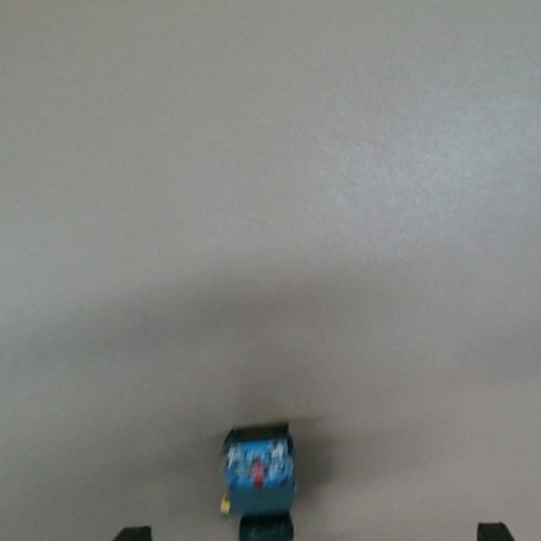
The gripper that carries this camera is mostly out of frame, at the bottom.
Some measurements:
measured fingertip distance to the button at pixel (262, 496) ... 5.0 in
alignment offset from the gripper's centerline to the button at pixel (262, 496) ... left 1.3 in, then down 1.5 in
